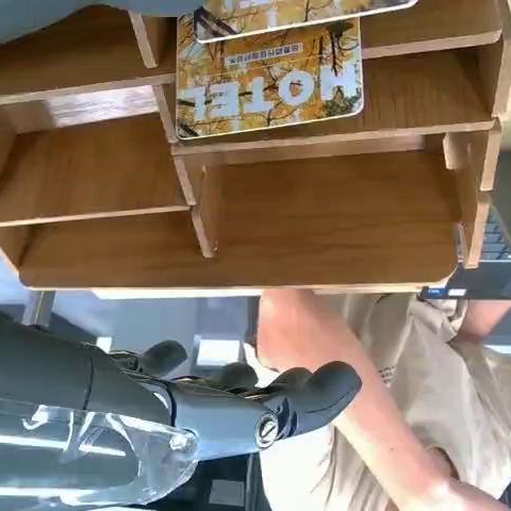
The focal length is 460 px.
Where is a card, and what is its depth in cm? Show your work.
Location: (275, 79)
Opposite edges: (177, 77), (361, 77)
Apparent size = 361 - 177 = 184 px
True size ≈ 5.4 cm
Depth = focal length × true size / apparent size = 460 × 5.4 / 184 = 13.5 cm
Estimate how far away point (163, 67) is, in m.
0.14
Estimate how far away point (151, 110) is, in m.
0.21
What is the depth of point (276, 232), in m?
0.19
